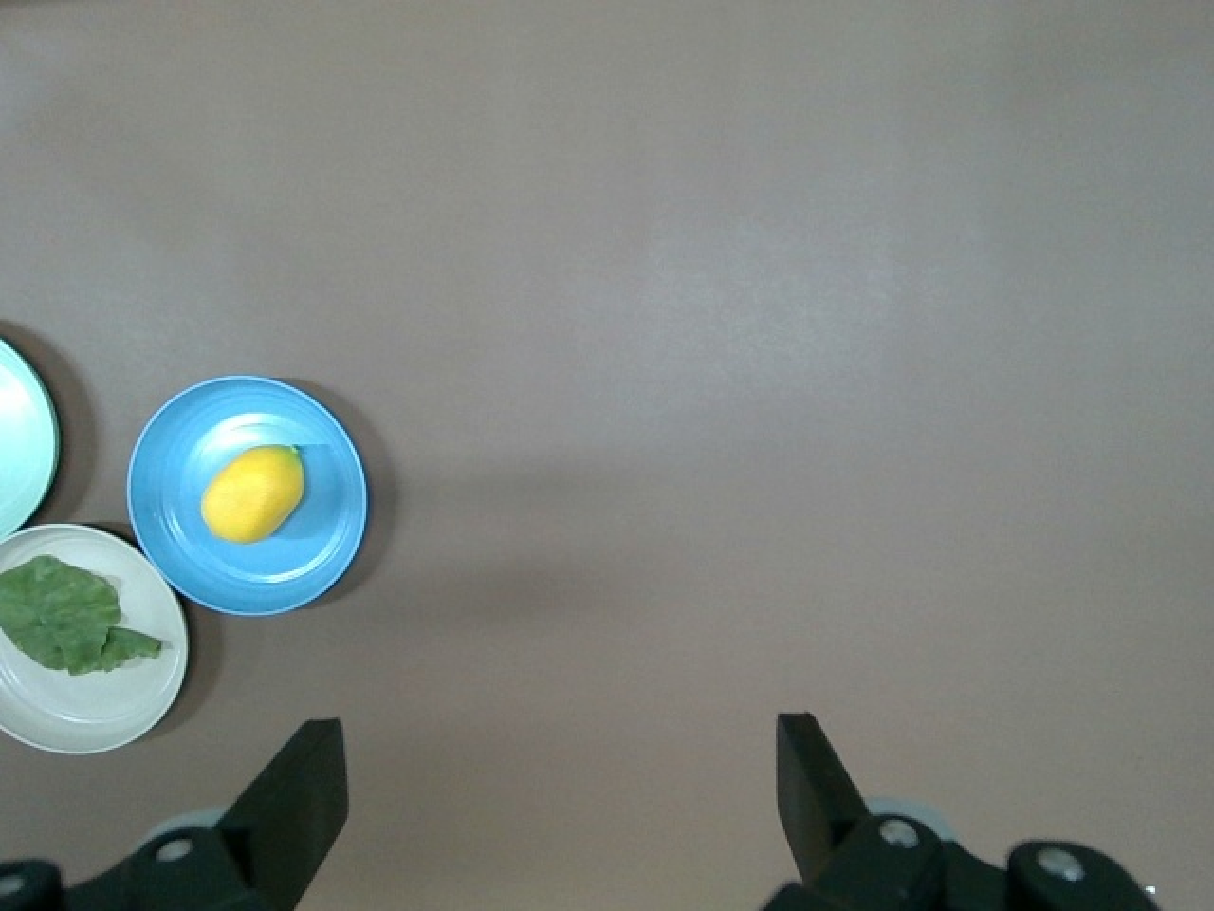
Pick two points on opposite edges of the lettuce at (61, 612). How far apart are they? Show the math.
True size ≈ 11.3 cm
Opposite edges: (21, 566), (109, 668)
Size in pixels = √((109 − 21)² + (668 − 566)²) = 135 px
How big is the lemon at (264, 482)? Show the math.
True size ≈ 8.6 cm
Opposite edges: (214, 533), (296, 451)
Size in pixels = √((296 − 214)² + (533 − 451)²) = 116 px
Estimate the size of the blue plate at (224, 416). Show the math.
True size ≈ 19.6 cm
Opposite edges: (128, 495), (367, 495)
Size in pixels = 367 − 128 = 239 px
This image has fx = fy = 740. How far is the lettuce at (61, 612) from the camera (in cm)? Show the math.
Distance = focal length × true size ÷ size in pixels = 740 × 11.3 ÷ 135 = 61.9 cm
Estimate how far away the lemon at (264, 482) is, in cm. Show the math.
Distance = focal length × true size ÷ size in pixels = 740 × 8.6 ÷ 116 = 54.9 cm
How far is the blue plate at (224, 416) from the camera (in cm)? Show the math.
Distance = focal length × true size ÷ size in pixels = 740 × 19.6 ÷ 239 = 60.7 cm
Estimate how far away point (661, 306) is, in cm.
59.9
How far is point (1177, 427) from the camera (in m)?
0.598
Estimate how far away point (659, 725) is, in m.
0.633
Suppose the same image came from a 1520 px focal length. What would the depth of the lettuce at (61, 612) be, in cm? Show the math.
Distance = focal length × true size ÷ size in pixels = 1520 × 11.3 ÷ 135 = 127.2 cm
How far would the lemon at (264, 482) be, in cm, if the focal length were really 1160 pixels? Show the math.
Distance = focal length × true size ÷ size in pixels = 1160 × 8.6 ÷ 116 = 86.0 cm
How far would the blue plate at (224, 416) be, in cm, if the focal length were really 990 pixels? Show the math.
Distance = focal length × true size ÷ size in pixels = 990 × 19.6 ÷ 239 = 81.2 cm
